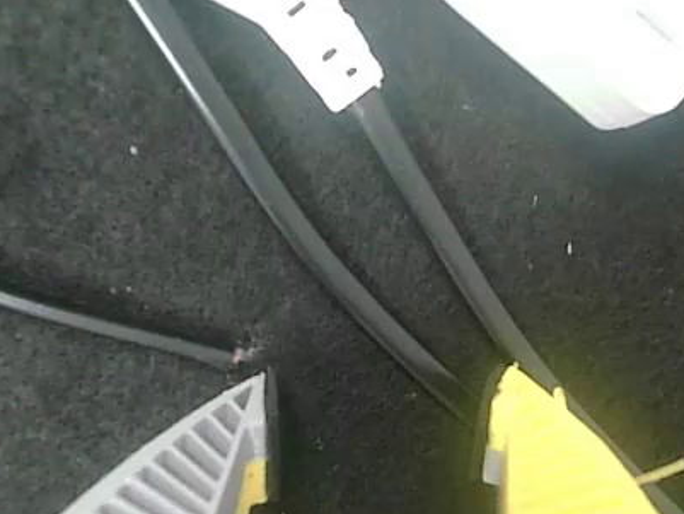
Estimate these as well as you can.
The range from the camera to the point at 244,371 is 5 inches.
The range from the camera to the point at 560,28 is 4 inches.
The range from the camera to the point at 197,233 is 5 inches.
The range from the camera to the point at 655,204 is 5 inches.
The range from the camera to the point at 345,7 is 4 inches.
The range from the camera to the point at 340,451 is 5 inches.
